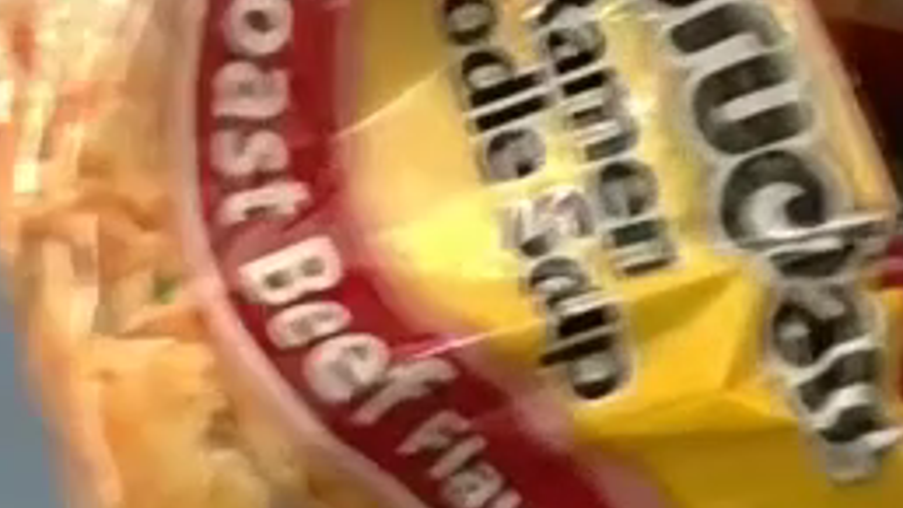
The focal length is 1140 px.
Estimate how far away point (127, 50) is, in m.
0.118
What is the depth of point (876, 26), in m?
0.140
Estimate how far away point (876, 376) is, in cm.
10.6
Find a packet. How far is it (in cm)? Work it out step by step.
Location: (456, 261)
Edge pixels: (27, 359), (857, 102)
Span in pixels = √((857 - 27)² + (359 - 102)²) = 869 px
Actual span ≈ 8.8 cm
Depth = focal length · actual span / span in pixels = 1140 · 8.8 / 869 = 11.5 cm
